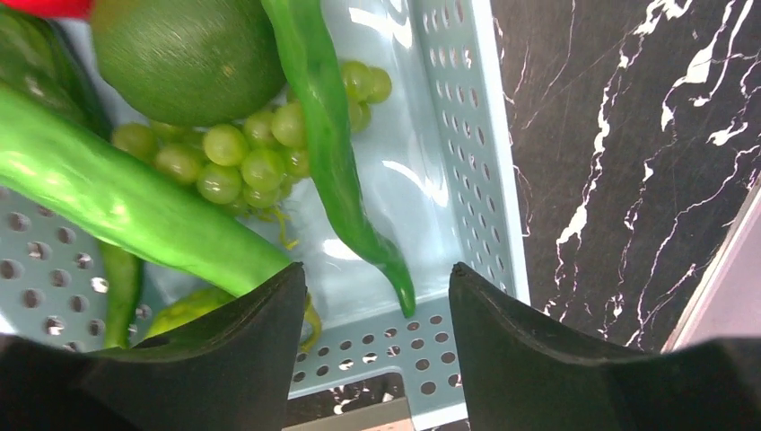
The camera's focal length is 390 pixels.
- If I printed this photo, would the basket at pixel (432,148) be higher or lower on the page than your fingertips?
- In the photo, the basket at pixel (432,148) appears higher than the fingertips.
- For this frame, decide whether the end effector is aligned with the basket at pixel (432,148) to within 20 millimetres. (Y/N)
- N
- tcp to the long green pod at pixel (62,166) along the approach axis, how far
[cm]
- That'd be 2.1 centimetres.
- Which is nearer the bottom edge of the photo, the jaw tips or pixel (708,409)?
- Pixel (708,409) is nearer the bottom of the photo than the jaw tips.
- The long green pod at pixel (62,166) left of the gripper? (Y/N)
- Y
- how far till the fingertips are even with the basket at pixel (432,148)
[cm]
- Still 9.1 centimetres.
